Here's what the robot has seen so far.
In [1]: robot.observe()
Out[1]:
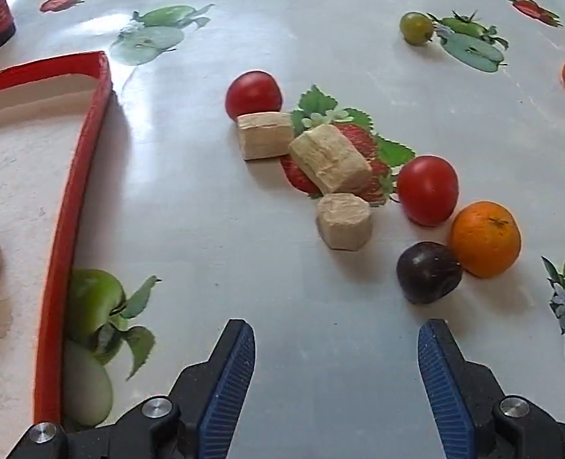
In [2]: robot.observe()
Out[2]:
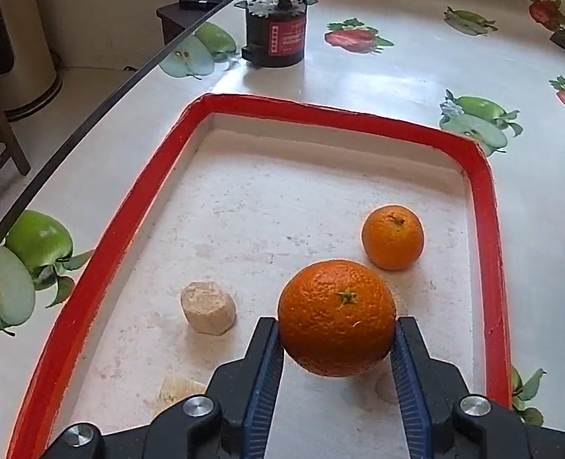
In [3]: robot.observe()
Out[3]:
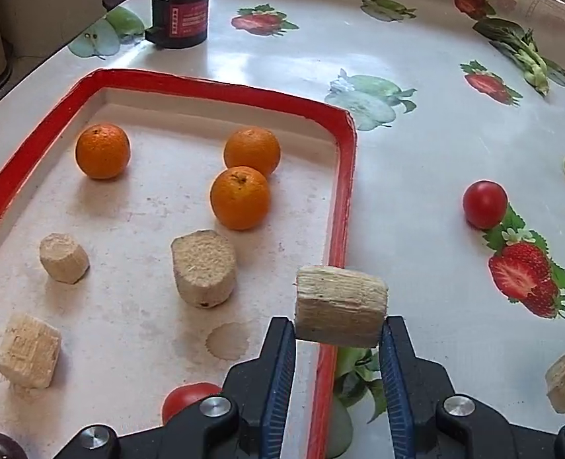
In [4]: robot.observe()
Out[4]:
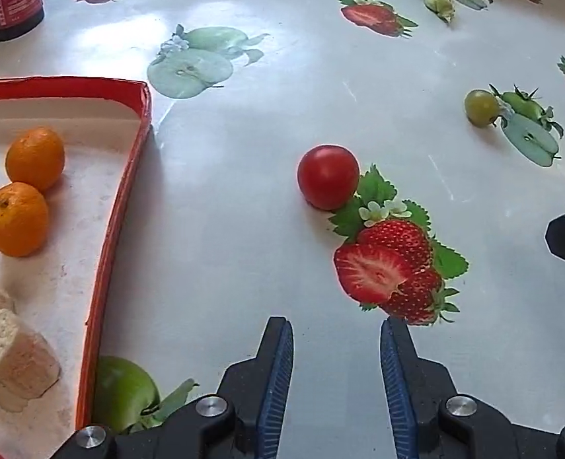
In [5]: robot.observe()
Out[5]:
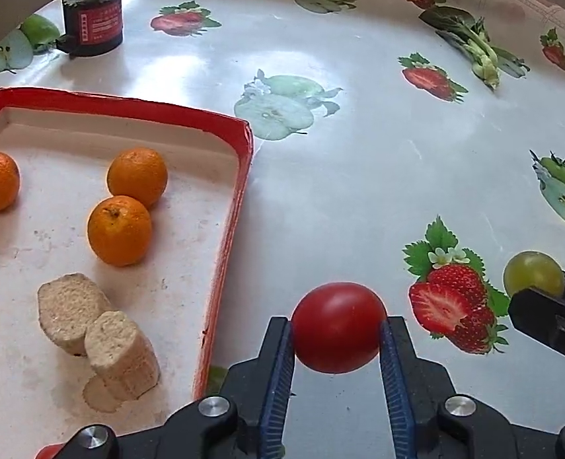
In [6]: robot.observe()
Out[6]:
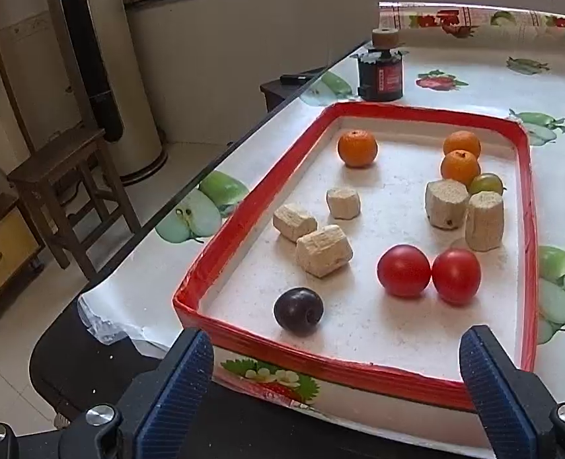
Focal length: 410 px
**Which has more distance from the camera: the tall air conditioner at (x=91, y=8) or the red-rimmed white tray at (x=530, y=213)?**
the tall air conditioner

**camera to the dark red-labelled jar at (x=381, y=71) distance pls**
approximately 46.7cm

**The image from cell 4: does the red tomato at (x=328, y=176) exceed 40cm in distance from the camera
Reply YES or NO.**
NO

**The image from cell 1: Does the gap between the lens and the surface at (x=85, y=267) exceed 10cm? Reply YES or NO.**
YES

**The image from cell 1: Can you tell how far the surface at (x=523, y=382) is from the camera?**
approximately 15.0cm

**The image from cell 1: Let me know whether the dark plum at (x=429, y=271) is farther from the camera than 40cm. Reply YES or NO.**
NO

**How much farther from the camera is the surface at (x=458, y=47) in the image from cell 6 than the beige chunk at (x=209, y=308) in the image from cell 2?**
46.3cm

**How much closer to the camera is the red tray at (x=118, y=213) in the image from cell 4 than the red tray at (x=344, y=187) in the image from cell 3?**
6.7cm

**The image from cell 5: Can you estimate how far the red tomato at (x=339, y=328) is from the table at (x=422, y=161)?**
approximately 21.4cm

